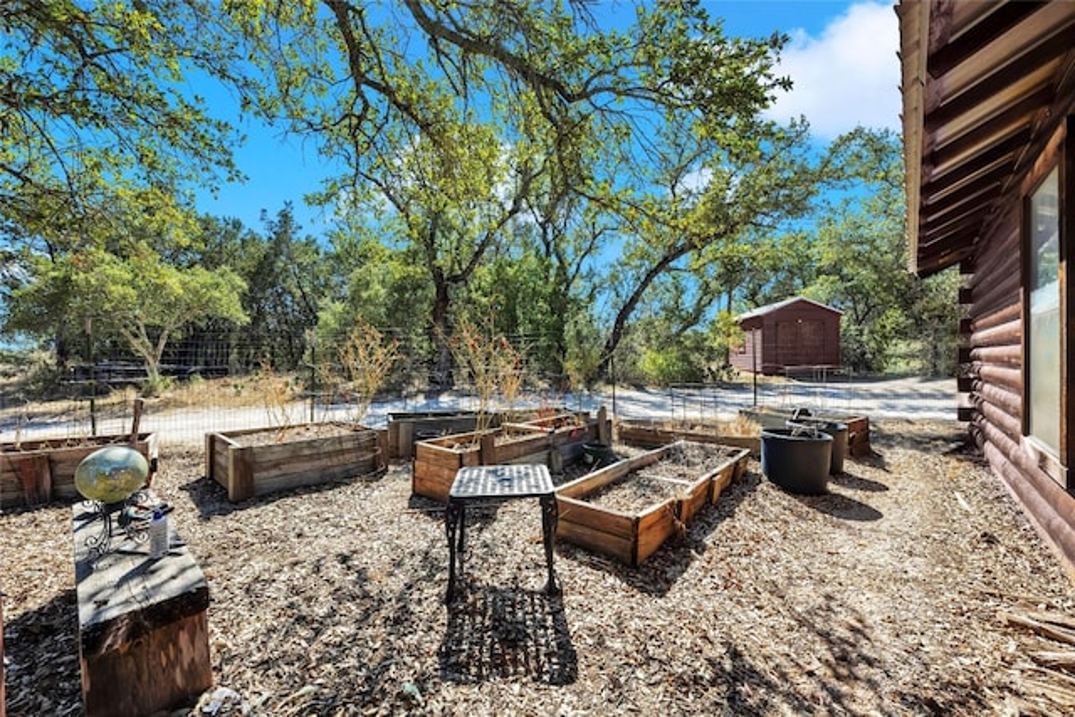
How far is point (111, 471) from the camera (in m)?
2.18
